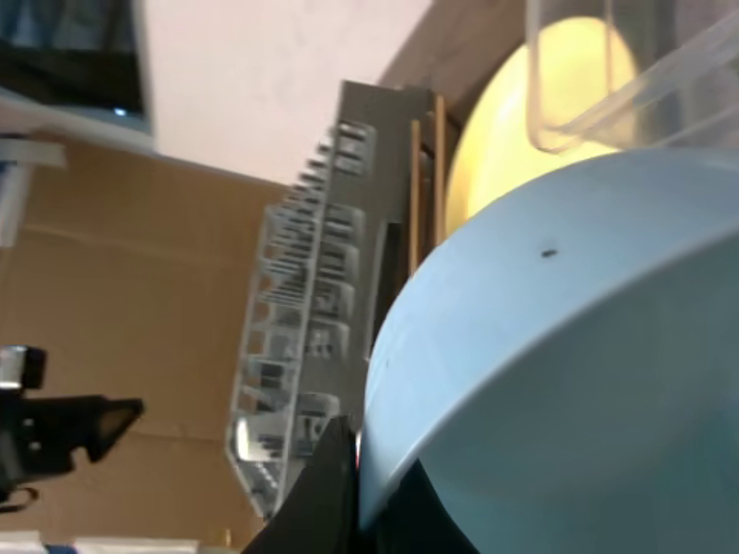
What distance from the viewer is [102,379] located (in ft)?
3.283

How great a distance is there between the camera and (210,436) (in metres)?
1.050

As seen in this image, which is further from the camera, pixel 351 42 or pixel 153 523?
pixel 153 523

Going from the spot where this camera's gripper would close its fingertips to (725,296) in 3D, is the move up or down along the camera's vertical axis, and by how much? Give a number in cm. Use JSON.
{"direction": "up", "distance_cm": 3.0}

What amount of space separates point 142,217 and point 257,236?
253 mm

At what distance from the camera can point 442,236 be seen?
0.449 meters

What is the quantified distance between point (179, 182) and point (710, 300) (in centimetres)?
115.0

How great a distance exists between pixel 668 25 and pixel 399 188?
316mm

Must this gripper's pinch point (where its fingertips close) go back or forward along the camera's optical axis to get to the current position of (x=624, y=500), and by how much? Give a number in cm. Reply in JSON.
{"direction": "forward", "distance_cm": 3.4}

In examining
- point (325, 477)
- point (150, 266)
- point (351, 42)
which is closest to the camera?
point (325, 477)

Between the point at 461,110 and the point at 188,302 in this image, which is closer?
the point at 461,110

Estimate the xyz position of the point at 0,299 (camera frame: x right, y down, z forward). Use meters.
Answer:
(-0.735, 0.044, 0.968)

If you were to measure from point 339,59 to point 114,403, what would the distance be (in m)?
0.556

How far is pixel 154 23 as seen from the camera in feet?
2.347

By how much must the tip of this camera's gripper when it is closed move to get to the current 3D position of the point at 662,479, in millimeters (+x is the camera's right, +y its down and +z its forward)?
(77, 17, 33)

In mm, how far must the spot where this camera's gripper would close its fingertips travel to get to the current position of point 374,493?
27

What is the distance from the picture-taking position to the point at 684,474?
0.415ft

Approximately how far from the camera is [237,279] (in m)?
1.127

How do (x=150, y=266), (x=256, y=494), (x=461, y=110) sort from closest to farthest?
1. (x=461, y=110)
2. (x=256, y=494)
3. (x=150, y=266)

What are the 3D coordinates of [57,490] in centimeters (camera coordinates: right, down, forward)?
(-60.1, 41.1, 94.1)

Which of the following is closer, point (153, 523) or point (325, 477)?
point (325, 477)

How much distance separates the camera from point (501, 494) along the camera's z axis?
5.11 inches

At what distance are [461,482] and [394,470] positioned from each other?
0.068 m

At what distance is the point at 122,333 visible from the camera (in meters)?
1.028

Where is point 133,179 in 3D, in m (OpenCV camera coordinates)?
(-0.524, -0.217, 1.090)

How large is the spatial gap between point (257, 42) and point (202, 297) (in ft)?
1.883

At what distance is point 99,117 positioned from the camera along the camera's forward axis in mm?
1032
